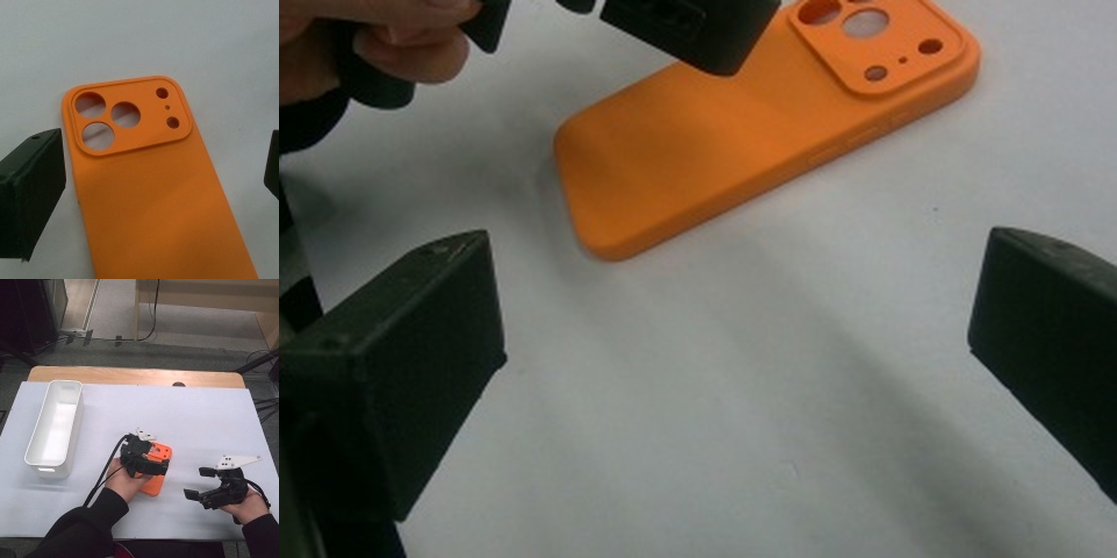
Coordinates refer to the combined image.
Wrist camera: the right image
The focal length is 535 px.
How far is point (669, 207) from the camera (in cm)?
18.0
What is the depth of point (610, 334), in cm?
17.6
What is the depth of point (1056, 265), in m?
0.077
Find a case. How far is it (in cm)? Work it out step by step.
Pixel: (755, 124)
Edge pixels: (568, 203), (947, 14)
Size in the image = sqrt((947 - 568)^2 + (203 - 14)^2) = 424 px
Real size: about 14.9 cm
Distance = focal length * real size / size in the image = 535 * 14.9 / 424 = 18.8 cm
